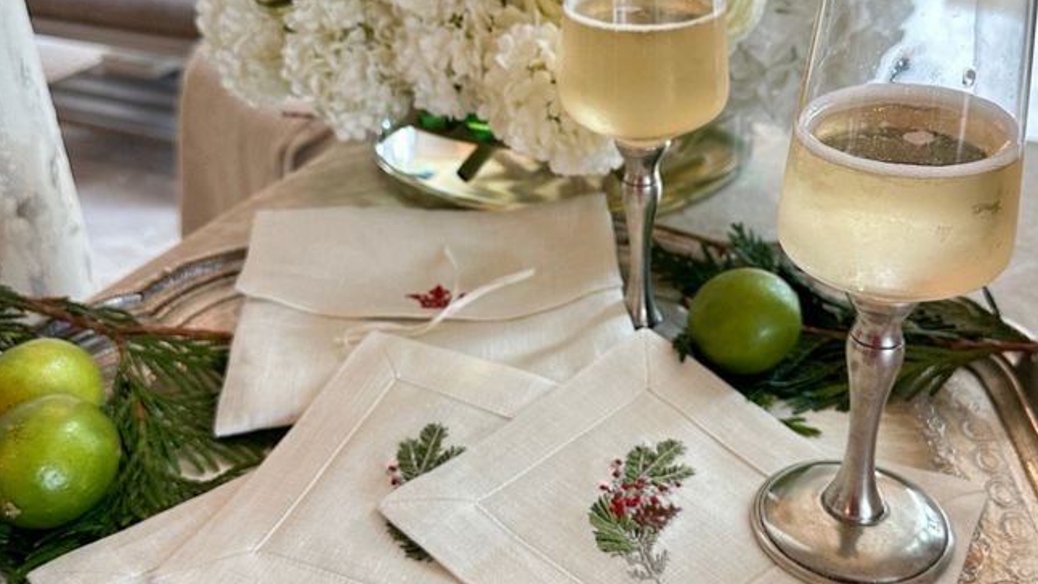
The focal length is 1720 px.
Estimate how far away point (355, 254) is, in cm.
82.4
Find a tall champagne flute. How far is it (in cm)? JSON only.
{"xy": [908, 151], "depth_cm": 58.1}
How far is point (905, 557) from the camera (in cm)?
64.7
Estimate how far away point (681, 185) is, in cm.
90.8
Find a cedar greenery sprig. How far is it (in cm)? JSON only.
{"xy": [831, 324], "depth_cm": 77.7}
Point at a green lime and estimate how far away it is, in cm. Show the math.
Position in the image: (745, 321)
Opposite edges: (690, 334), (799, 307)
Size in pixels = sqrt((799 - 690)^2 + (334 - 307)^2) = 112 px
Actual size: about 4.8 cm
Depth = focal length * actual size / size in pixels = 1720 * 4.8 / 112 = 73.7 cm
